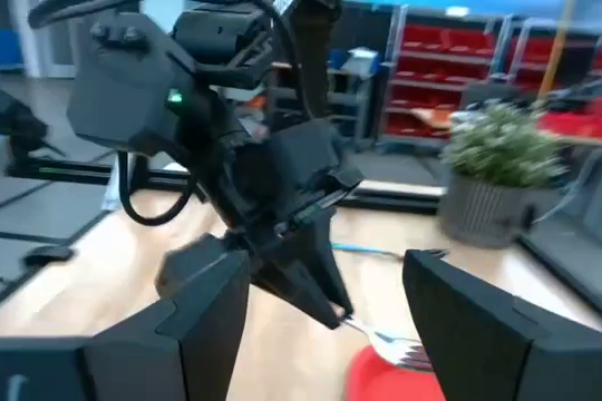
Before grasping the fork at <401, 351>, what lateral and vertical alignment move is needed, in cm? Answer in a sentence.
=> Go 4.8cm to the right and 8.3cm down.
In gripper-forward terms, how far away is the fork at <401, 351> from the tips, in cm? Tell me briefly.
=> About 5.2cm.
